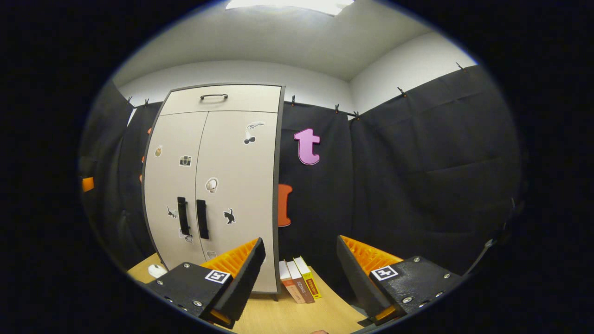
(1) Please report the distance between the lens and the cabinet at <218, 185>. Answer in cm. Reply in plain English.
Solution: Roughly 43.6 cm.
(2) i need the depth for pixel <190, 229>
Answer in cm. Reply in plain English.
Solution: Estimated at 38.7 cm.
(3) How far does pixel <245, 100> sit from pixel <233, 86>? Answer in cm. Reply in plain English.
Solution: Around 11.4 cm, point to point.
(4) In this picture, how far from the camera is pixel <419, 157>? Answer in cm. Reply in plain English.
Solution: About 56.7 cm from the camera.
